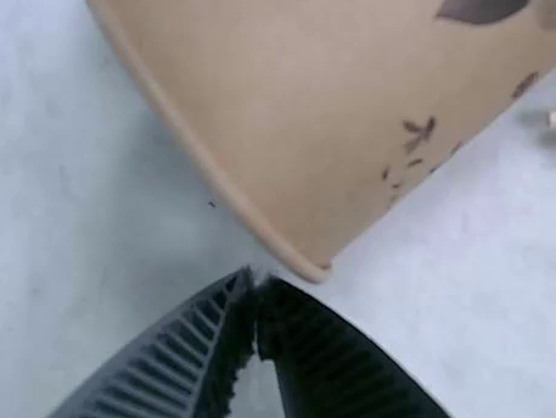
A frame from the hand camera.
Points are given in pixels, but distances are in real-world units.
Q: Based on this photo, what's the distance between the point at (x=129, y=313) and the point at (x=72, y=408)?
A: 5.2 cm.
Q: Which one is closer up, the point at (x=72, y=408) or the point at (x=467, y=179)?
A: The point at (x=72, y=408).
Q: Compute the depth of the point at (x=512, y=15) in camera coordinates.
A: 7.9 cm.
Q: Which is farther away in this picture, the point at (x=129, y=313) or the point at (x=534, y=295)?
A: The point at (x=129, y=313).
